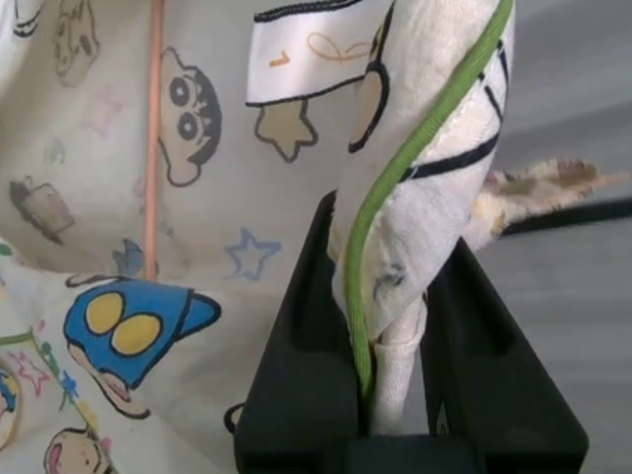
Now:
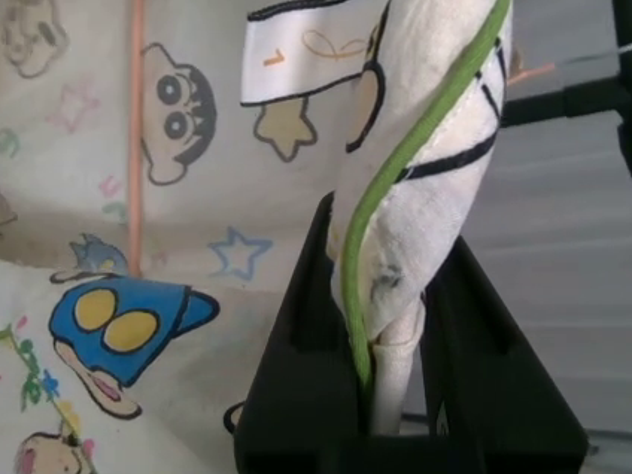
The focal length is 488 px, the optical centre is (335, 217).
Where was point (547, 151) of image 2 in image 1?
[617, 277]
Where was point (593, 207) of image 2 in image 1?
out of view
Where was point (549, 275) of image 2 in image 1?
[621, 408]
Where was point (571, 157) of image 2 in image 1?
out of view
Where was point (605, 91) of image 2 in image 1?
out of view
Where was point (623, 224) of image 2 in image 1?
out of view
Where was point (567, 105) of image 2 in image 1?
out of view
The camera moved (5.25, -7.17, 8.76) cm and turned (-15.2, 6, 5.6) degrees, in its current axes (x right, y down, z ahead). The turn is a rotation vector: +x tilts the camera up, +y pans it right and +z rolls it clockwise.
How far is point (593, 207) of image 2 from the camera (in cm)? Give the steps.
In image 1: out of view, so can't triangulate
Depth: about 101.9 cm
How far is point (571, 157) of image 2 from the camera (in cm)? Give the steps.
In image 1: out of view, so can't triangulate
Depth: about 96.8 cm
